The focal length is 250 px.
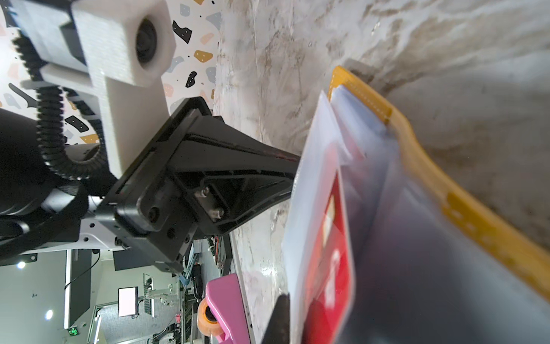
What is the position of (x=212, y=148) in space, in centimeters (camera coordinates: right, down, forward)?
(-3.6, -1.3, 15.4)

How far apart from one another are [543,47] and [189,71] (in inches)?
25.83

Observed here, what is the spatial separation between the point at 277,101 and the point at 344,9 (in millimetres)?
102

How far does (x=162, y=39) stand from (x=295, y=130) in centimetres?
10.0

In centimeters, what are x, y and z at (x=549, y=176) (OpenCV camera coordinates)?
(6.6, 0.1, 5.5)

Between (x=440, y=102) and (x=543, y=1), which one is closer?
(x=543, y=1)

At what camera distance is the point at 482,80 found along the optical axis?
0.226 feet

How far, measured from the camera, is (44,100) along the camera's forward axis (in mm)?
131

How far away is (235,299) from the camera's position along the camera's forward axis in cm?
34.2

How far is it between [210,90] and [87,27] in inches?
23.12

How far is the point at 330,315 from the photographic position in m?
0.077

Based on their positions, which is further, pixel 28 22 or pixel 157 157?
pixel 157 157

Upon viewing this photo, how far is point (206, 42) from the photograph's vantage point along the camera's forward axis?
0.590m

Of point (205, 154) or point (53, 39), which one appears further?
point (205, 154)

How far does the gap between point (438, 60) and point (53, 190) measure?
0.712ft

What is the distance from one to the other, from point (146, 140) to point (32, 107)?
0.634 m

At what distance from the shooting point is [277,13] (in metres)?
0.221

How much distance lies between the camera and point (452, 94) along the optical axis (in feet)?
0.253

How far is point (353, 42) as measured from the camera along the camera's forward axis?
12.4 cm

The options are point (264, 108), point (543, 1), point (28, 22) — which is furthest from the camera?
point (264, 108)

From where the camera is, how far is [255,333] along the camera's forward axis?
29.0 centimetres

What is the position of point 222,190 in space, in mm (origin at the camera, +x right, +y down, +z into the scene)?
(-33, 11, 167)

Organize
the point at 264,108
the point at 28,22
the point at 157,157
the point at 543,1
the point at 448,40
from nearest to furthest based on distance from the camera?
the point at 543,1 → the point at 448,40 → the point at 28,22 → the point at 157,157 → the point at 264,108
